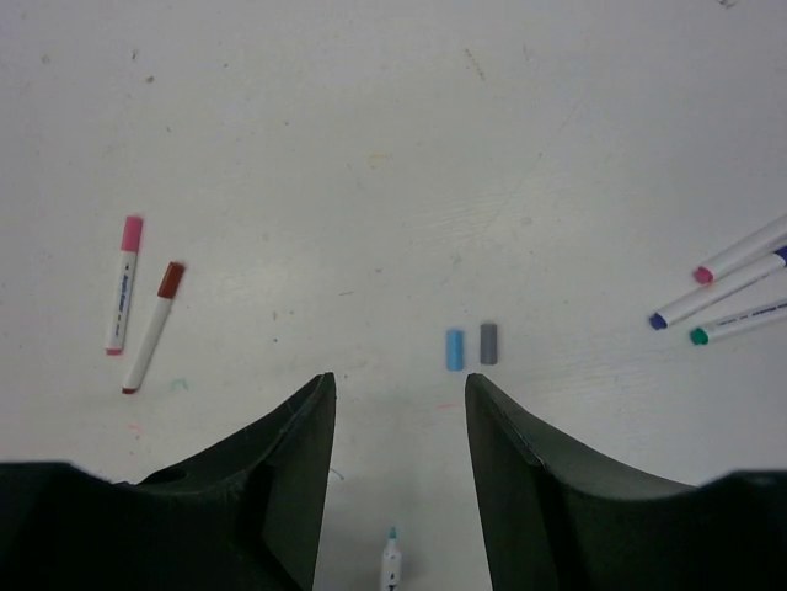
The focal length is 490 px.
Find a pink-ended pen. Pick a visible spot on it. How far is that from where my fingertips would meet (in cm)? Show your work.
Where the fingertips would meet: pixel (398, 361), depth ~ 14.9 cm
Pink-ended pen: pixel (129, 246), depth ~ 41.1 cm
Ahead = object depth - fingertip depth = 41.1 - 14.9 = 26.2 cm
Right of the fingertips ~ -23.3 cm
Down from the fingertips ~ -6.6 cm
Total distance = sqrt(ahead**2 + right**2 + down**2) = sqrt(26.2**2 + (-23.3)**2 + (-6.6)**2) = 35.7 cm
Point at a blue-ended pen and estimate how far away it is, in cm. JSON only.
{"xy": [747, 276], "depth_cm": 33.7}
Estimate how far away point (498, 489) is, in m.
0.102
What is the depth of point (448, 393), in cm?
37.5
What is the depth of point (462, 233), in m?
0.370
